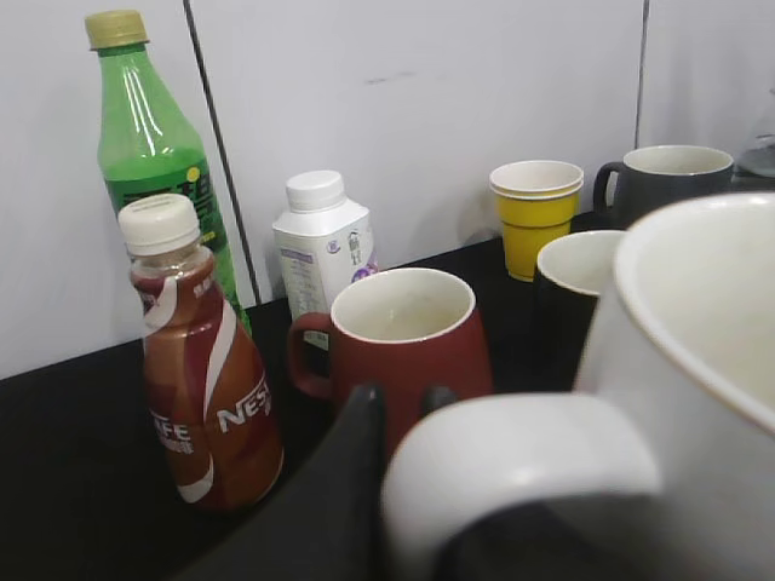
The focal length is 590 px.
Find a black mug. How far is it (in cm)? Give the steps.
Pixel: (660, 176)
Opposite edges: (593, 203), (726, 152)
Span in pixels = √((726 - 593)² + (203 - 152)²) = 142 px
Real span ≈ 11.6 cm
Depth = focal length × real span / span in pixels = 590 × 11.6 / 142 = 48.2 cm
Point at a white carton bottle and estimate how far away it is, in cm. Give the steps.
Pixel: (323, 239)
Opposite edges: (279, 250), (370, 230)
Span in pixels = √((370 - 279)² + (250 - 230)²) = 93 px
Real span ≈ 6.3 cm
Depth = focal length × real span / span in pixels = 590 × 6.3 / 93 = 40.0 cm
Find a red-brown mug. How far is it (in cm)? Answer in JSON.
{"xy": [420, 350], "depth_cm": 28.0}
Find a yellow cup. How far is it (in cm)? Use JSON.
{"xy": [537, 193], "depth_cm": 45.0}
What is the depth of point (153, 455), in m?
0.337
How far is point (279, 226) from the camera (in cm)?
40.1
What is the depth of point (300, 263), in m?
0.398
